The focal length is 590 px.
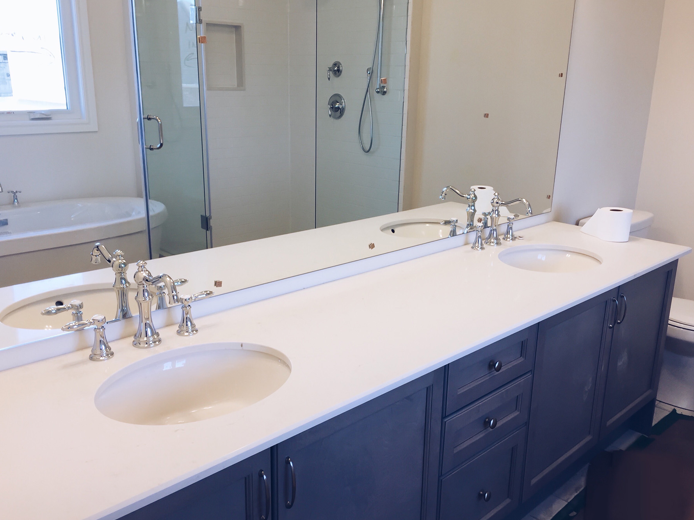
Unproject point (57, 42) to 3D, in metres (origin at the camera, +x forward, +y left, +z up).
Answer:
(1.17, 0.57, 0.43)

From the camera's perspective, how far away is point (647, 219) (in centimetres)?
318

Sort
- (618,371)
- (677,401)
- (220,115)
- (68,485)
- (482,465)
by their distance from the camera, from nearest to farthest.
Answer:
(68,485), (220,115), (482,465), (618,371), (677,401)

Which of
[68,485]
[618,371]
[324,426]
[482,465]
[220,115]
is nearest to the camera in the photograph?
[68,485]

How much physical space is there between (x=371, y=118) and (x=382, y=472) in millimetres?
1059

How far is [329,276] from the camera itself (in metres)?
1.94

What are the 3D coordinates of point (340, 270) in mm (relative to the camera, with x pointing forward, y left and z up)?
(1969, 20, -36)

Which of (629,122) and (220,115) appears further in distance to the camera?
(629,122)

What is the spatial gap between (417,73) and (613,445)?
5.93ft

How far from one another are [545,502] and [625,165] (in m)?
1.92

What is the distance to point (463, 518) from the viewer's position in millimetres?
1718

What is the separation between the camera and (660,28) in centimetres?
313

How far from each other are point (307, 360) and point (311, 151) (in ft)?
2.03

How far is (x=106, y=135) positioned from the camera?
4.13ft

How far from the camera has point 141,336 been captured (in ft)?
4.70

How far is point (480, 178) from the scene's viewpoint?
2.39 meters

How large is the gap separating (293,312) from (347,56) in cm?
77

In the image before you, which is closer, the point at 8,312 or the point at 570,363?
the point at 8,312

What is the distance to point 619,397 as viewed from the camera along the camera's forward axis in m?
2.38

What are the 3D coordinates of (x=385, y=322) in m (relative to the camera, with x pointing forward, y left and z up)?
(1.63, -0.11, -0.17)

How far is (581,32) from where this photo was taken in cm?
262

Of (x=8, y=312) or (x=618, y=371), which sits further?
(x=618, y=371)

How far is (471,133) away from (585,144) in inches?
34.1
